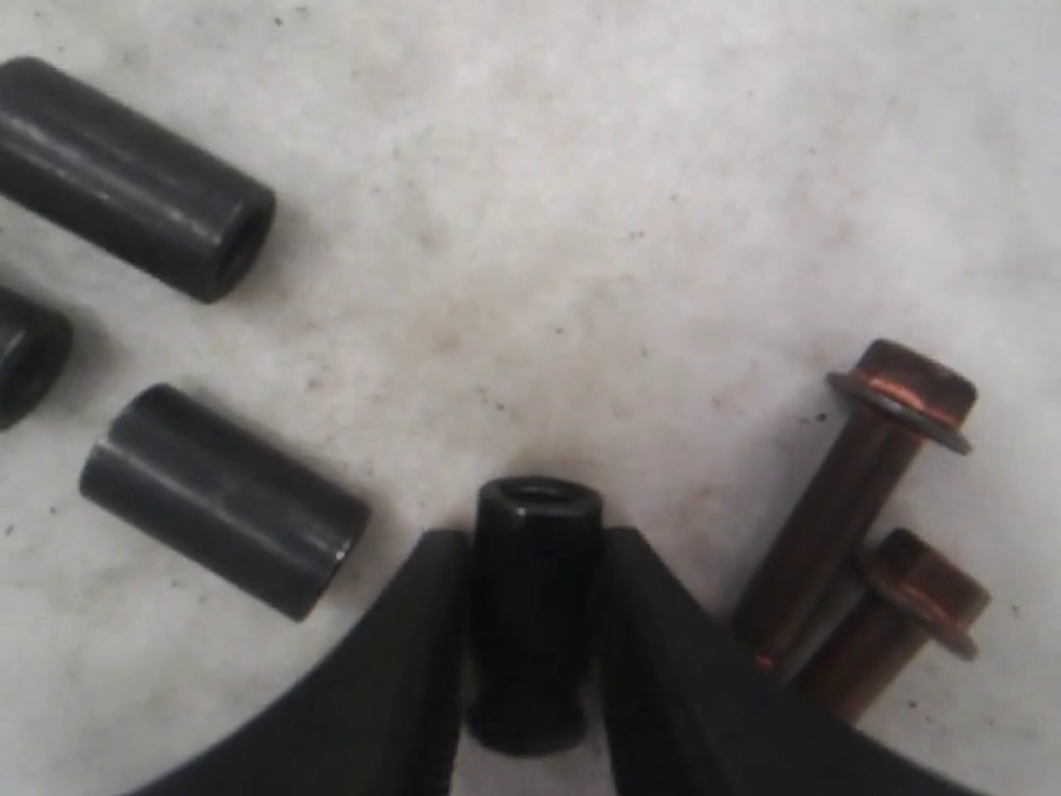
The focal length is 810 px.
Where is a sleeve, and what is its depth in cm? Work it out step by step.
Position in the image: (531, 639)
Edge pixels: (516, 755), (544, 478)
Apparent span = sqrt((544 - 516)**2 + (755 - 478)**2) = 278 px
Real span ~ 3.6 cm
Depth = focal length * real span / apparent span = 810 * 3.6 / 278 = 10.5 cm
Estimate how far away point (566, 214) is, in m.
0.117
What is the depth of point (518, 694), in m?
0.106
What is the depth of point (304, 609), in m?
0.106
